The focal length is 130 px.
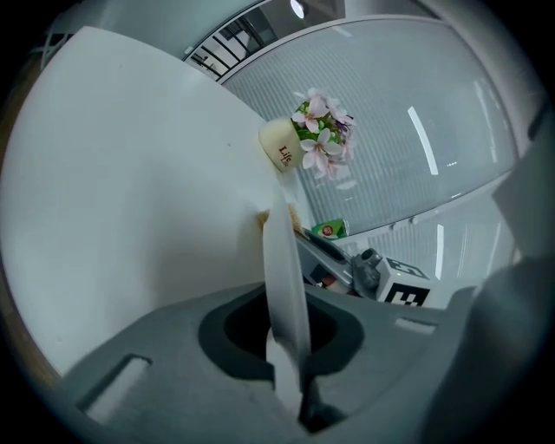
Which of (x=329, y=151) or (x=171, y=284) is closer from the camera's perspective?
(x=171, y=284)

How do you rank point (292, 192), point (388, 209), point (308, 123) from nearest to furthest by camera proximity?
1. point (308, 123)
2. point (292, 192)
3. point (388, 209)

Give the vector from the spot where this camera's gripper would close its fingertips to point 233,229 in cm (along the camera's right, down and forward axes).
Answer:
(-5.0, -4.3, 1.5)

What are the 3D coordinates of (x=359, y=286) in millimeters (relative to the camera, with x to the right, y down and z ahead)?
(85, 70, 112)

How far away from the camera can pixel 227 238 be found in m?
0.115

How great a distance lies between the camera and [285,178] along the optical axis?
340mm

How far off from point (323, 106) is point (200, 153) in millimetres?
198

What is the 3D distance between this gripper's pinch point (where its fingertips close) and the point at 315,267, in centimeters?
4.5

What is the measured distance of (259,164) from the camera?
0.222m

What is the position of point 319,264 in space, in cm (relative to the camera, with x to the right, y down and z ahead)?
(4.7, 5.0, 13.6)

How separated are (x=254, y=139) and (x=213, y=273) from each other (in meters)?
0.246

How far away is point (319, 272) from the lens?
0.446 ft

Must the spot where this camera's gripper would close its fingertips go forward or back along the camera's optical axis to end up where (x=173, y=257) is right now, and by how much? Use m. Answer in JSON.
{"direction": "back", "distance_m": 0.041}

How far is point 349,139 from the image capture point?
21.8 centimetres

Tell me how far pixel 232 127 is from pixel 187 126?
9.3 centimetres

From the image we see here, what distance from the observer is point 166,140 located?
0.260ft

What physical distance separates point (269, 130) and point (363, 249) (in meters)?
0.614

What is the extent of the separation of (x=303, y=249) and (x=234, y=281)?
3.18 inches

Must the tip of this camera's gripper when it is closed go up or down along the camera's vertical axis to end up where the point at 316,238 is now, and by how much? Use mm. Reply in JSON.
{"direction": "up", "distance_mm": 24}

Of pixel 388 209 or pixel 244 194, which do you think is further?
pixel 388 209

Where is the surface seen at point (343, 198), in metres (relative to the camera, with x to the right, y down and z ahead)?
(0.287, -0.087, 0.520)

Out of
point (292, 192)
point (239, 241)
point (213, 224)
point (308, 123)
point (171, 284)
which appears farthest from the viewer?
point (292, 192)

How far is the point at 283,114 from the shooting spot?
51.1cm

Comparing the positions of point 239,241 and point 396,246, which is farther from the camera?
point 396,246

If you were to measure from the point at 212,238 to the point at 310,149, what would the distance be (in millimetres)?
196

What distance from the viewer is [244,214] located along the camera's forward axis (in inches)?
5.82

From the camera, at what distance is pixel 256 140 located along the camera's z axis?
239 millimetres
